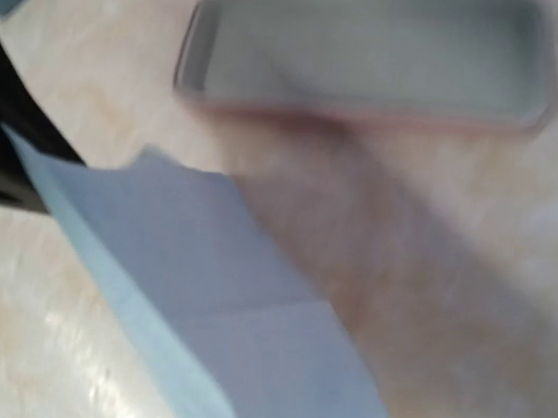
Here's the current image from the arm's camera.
1. what is distance of pixel [51, 278] to the camera
Tell me briefly.
Approximately 0.237 m.
2. At what distance from the camera does pixel [390, 64] appear? Tell me briefly.
Roughly 0.229 m.
3. Which is nearer to the camera, would you say: pixel [535, 224] or pixel [301, 116]? Tell me briefly.
Pixel [535, 224] is the nearer one.
4. So how far away from us is pixel [142, 403] in this picture? Tell me briefly.
It's about 0.209 m away.
5. Between pixel [463, 377] and pixel [390, 97], what's closest to the camera? Tell me briefly.
Pixel [463, 377] is in front.
6. Find the real distance, not the image one, between pixel [142, 403] and pixel [463, 377]. Tell me briefly.
Best guess: 0.127 m.
7. I need the actual distance from pixel [51, 278] to pixel [535, 224], not the on-screen one. Tell me briefly.
About 0.211 m apart.
